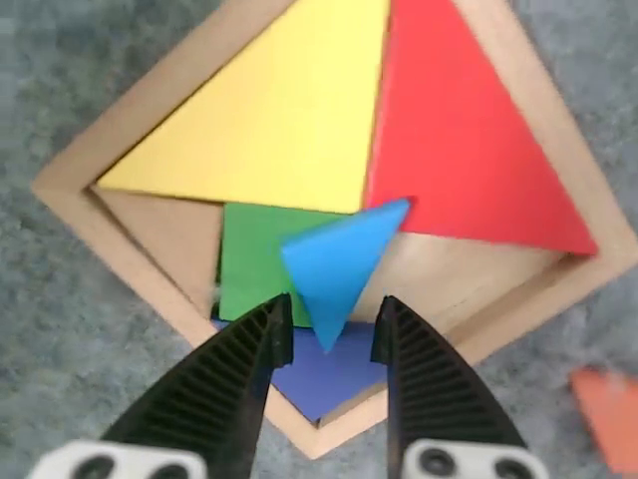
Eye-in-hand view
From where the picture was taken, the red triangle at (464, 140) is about 117 mm away.
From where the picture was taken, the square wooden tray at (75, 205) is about 120 mm away.
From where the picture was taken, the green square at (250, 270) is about 127 mm away.
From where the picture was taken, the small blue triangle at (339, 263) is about 120 mm away.
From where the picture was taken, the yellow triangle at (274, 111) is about 113 mm away.
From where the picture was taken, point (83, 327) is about 142 mm away.
